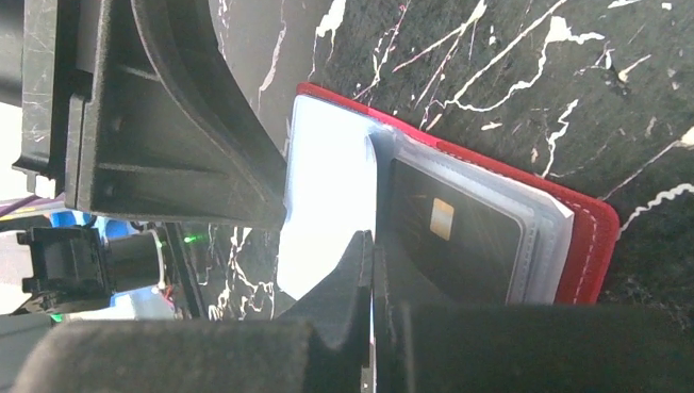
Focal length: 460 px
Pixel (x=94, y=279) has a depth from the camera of 482 millimetres.
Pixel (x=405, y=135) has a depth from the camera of 158 millimetres.
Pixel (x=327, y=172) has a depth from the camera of 199 millimetres.
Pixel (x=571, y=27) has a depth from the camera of 104 millimetres.
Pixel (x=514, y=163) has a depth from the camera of 124 millimetres.
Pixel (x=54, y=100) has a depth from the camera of 169 millimetres.
